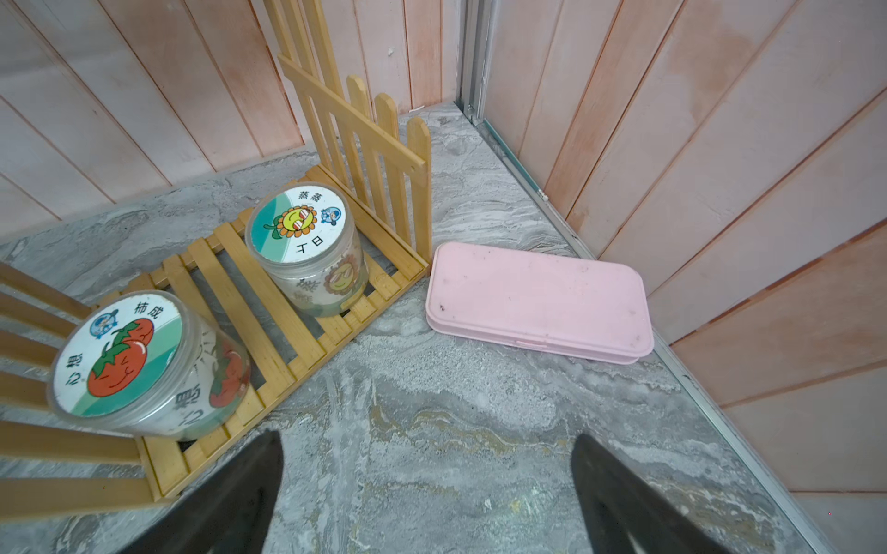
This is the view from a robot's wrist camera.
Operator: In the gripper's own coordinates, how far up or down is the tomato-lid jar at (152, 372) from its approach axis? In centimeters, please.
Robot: down 5 centimeters
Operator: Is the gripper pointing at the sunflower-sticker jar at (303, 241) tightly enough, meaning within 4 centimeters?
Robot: no
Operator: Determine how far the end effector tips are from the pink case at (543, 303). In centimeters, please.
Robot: 23 centimeters
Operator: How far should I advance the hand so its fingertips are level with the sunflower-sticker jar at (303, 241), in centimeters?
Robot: 16 centimeters
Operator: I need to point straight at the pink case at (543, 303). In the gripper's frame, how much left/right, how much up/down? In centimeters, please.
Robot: right 11 centimeters, down 7 centimeters
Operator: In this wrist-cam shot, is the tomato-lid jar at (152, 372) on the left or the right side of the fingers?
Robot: left
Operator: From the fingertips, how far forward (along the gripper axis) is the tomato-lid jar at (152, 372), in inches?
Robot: 3 inches
